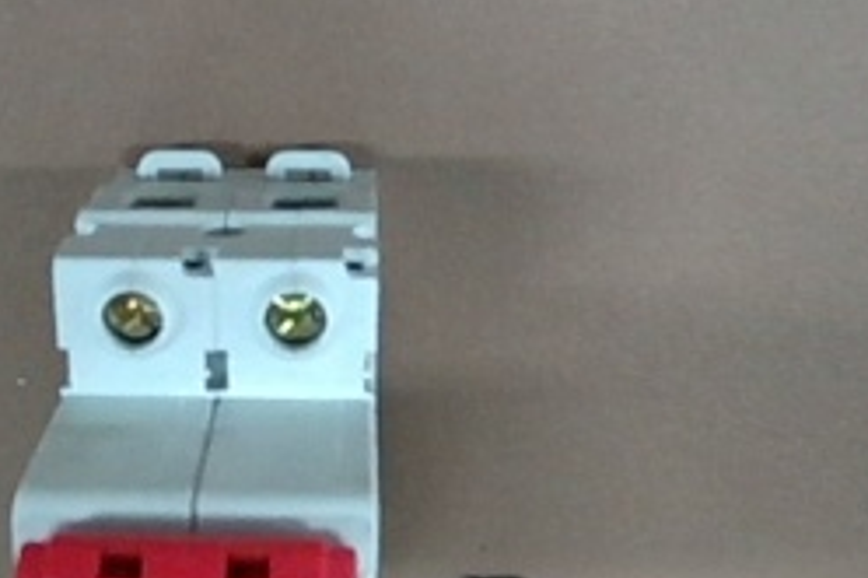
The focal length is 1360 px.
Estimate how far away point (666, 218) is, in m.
0.188
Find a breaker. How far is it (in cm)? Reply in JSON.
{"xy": [201, 509], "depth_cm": 13.2}
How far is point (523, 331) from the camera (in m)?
0.194
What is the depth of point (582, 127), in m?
0.185
